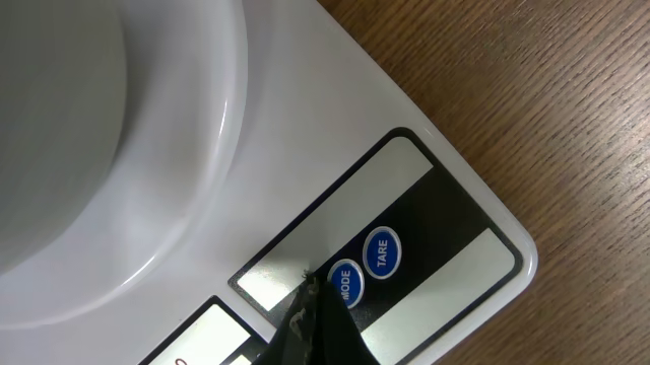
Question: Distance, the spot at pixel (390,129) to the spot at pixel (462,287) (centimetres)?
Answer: 5.1 cm

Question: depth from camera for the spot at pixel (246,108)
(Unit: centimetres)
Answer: 9.1 cm

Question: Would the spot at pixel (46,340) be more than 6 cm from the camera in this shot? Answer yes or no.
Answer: yes

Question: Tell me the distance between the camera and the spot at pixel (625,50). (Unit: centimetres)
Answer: 10.1 cm

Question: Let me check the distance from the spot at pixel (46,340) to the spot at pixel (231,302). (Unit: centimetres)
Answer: 6.2 cm

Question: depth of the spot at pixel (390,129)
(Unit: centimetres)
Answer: 9.0 cm

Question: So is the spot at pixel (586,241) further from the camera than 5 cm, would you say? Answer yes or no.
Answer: yes

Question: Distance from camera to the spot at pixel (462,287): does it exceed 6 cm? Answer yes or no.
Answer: yes

